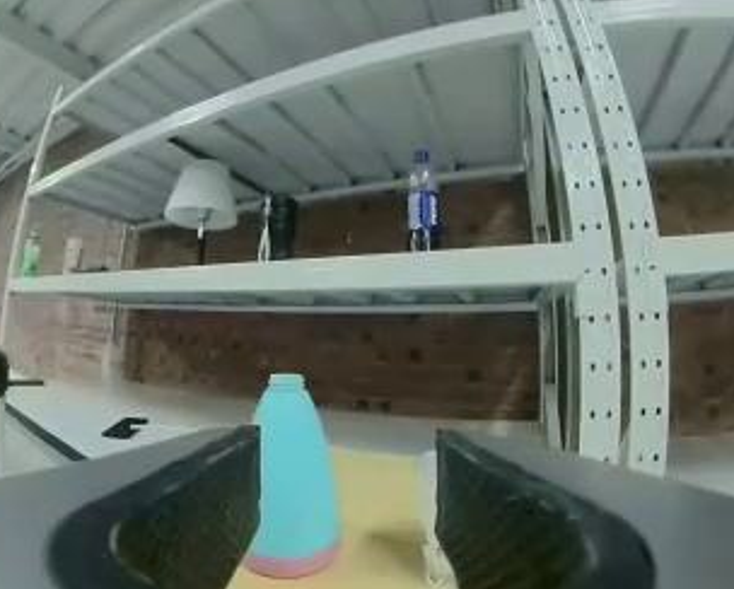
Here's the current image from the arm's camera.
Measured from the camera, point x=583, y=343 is 429 mm away.
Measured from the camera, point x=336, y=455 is 508 mm away.
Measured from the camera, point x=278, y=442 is 245 mm away.
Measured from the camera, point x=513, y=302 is 999 mm away.
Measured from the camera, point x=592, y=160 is 442 mm away.
